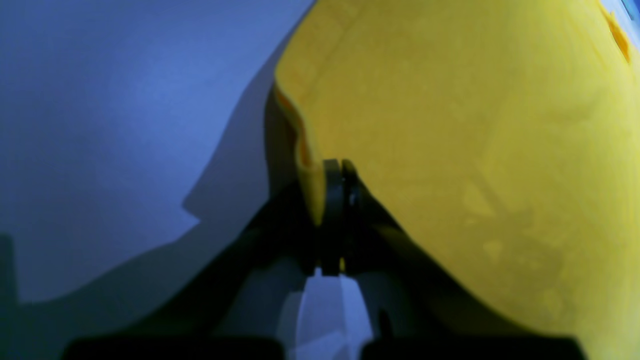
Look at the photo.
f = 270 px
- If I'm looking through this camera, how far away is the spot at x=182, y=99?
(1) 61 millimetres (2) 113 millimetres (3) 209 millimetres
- 2
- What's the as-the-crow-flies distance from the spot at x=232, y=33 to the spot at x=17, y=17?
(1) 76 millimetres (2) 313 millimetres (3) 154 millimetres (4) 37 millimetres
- 1
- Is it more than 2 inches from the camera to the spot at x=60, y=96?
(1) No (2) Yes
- 2
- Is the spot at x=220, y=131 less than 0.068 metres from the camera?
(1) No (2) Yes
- 1
